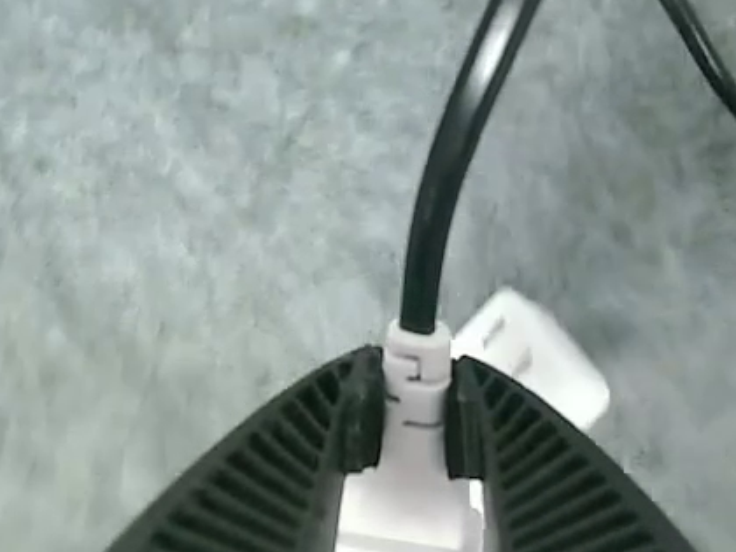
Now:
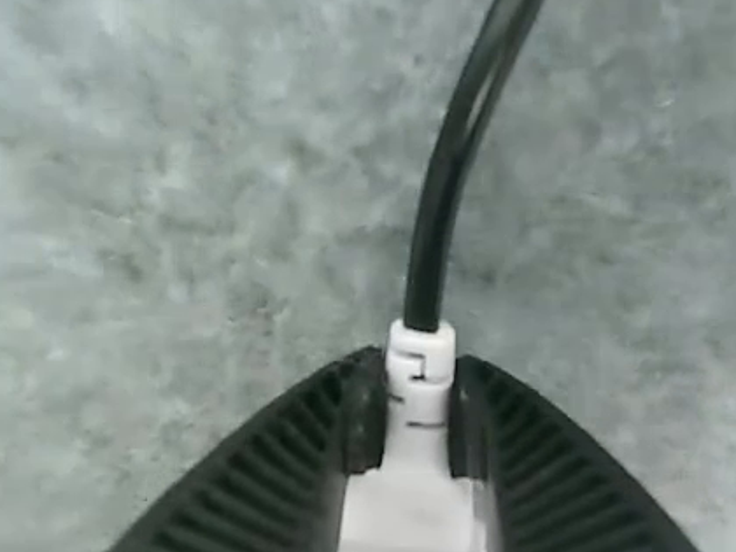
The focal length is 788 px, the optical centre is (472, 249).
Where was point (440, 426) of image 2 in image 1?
moved
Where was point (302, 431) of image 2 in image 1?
on the gripper
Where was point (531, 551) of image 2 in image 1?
on the gripper
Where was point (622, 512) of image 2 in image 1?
on the gripper
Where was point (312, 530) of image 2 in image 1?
on the gripper
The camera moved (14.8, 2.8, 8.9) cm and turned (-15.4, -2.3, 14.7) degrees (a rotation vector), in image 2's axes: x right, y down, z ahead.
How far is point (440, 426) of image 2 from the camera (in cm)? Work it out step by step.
Match in image 1: it moved, so can't triangulate
Depth ≈ 12.1 cm
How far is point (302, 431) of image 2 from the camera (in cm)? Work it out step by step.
Match in image 1: it moves with the camera, so can't triangulate
Depth ≈ 10.6 cm
